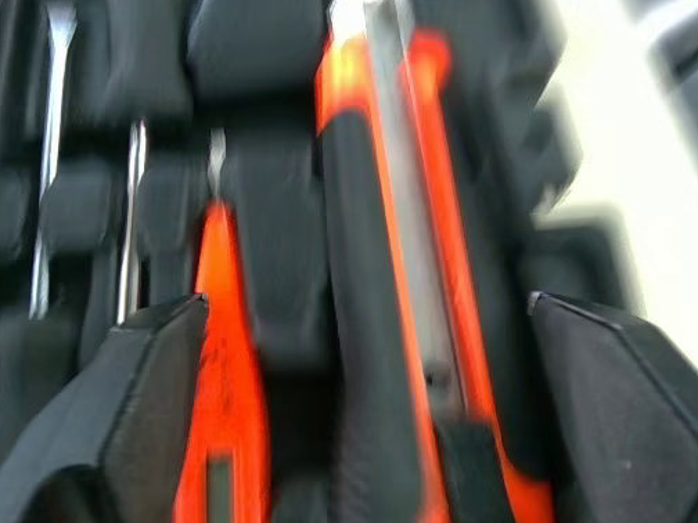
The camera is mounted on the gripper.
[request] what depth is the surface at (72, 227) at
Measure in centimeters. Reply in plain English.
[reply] The surface at (72, 227) is at a depth of 12.1 cm.
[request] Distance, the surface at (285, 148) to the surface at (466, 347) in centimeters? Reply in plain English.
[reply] Going straight from the surface at (285, 148) to the surface at (466, 347) covers 5.8 cm.
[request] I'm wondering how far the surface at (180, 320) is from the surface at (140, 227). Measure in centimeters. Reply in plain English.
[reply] From the surface at (140, 227) to the surface at (180, 320) it is 3.9 cm.
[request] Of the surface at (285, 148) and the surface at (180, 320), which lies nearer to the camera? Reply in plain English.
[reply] Of the surface at (285, 148) and the surface at (180, 320), the shallower in depth is the surface at (180, 320).
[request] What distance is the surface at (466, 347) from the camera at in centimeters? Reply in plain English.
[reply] The distance between the lens and the surface at (466, 347) is 10.0 cm.
